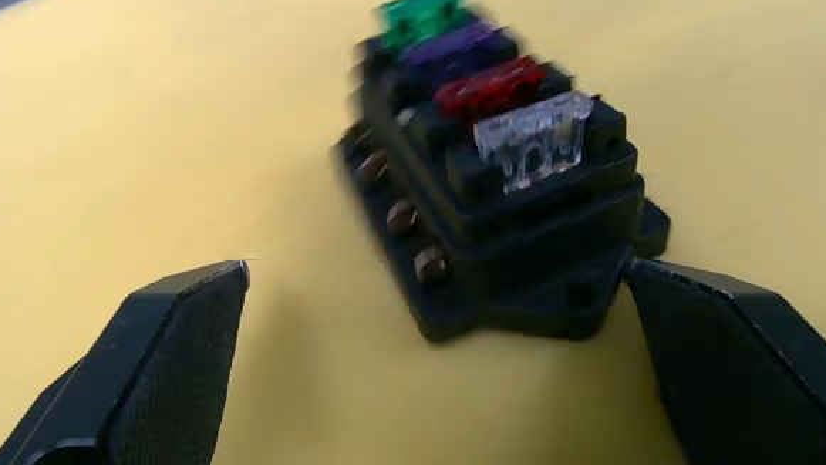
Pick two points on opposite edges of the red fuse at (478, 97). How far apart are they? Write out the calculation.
True size ≈ 2.1 cm
Endpoints: (441, 111), (545, 73)
Apparent size = √((545 − 441)² + (111 − 73)²) = 111 px
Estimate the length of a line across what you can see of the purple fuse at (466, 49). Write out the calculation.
True size ≈ 2.1 cm
Endpoints: (409, 74), (504, 34)
Apparent size = √((504 − 409)² + (74 − 34)²) = 103 px
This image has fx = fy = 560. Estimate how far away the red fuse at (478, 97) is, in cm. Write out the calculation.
Depth = focal length × true size ÷ apparent size = 560 × 2.1 ÷ 111 = 10.6 cm
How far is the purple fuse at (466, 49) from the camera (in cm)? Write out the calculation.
Depth = focal length × true size ÷ apparent size = 560 × 2.1 ÷ 103 = 11.4 cm
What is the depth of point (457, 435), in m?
0.09
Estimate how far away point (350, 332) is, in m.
0.11
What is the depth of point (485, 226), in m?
0.09
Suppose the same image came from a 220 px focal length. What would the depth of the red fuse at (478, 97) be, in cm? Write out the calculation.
Depth = focal length × true size ÷ apparent size = 220 × 2.1 ÷ 111 = 4.2 cm
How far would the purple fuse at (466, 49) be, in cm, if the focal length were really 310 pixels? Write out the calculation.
Depth = focal length × true size ÷ apparent size = 310 × 2.1 ÷ 103 = 6.3 cm
